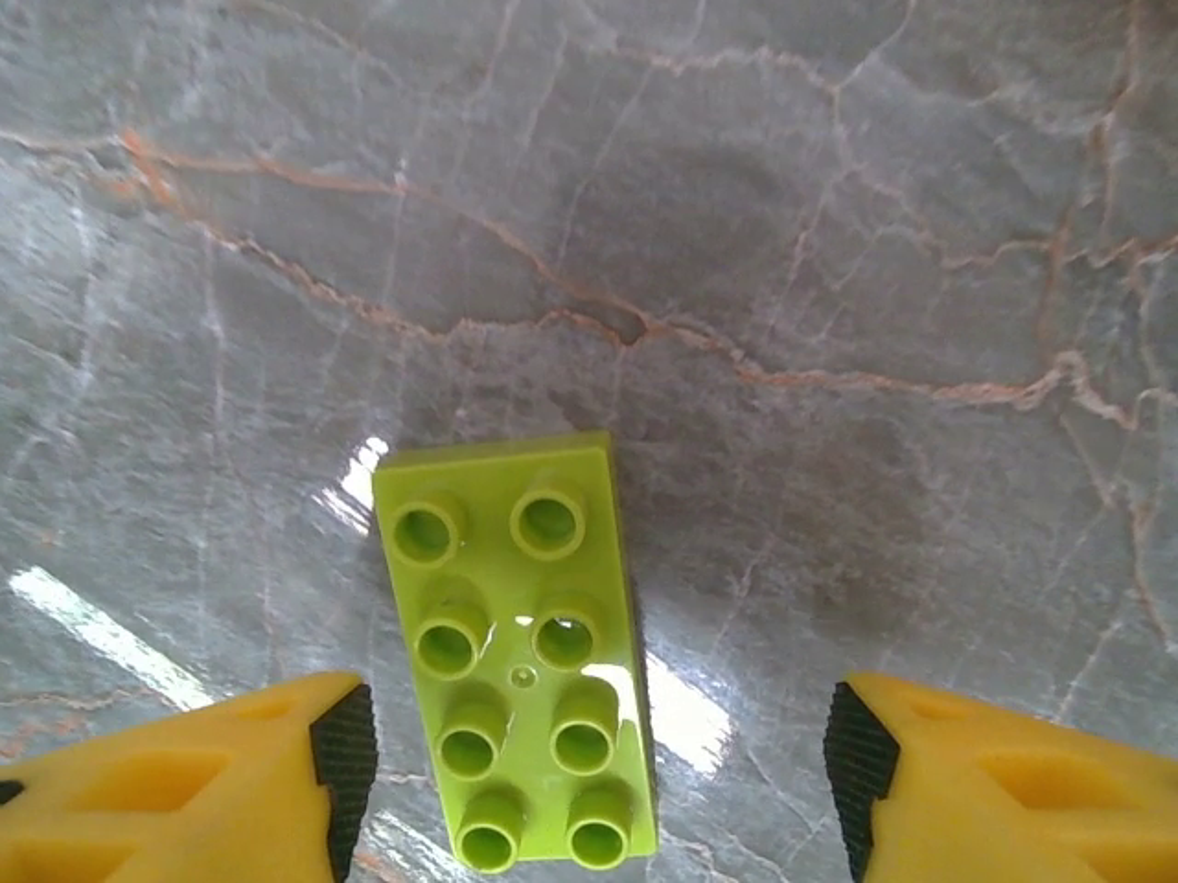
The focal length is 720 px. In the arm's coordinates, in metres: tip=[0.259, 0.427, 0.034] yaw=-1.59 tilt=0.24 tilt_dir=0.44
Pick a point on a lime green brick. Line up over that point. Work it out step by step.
Lime green brick: at (519, 652)
Spot straight below the gripper: (602, 686)
Offset right in the picture ≈ -0.011 m
Offset up in the picture ≈ 0.005 m
Picture right, in the arm's axes = (cos(yaw), sin(yaw)) = (cos(-1.59), sin(-1.59)) = (-0.019, -1.000)
Picture up, in the arm's axes = (-sin(yaw), cos(yaw)) = (1.000, -0.019)
Move = offset right × picture right + offset up × picture up = -0.011 × (-0.019, -1.000) + 0.005 × (1.000, -0.019) = (0.005, 0.011) m
Goal = tip + move = (0.259, 0.427) + (0.005, 0.011) = (0.264, 0.438) m
Distance to move = √(0.005² + 0.011²) = 0.012 m
Lined up before moving (within 0.02 m)? 0.012 < 0.02, so yes
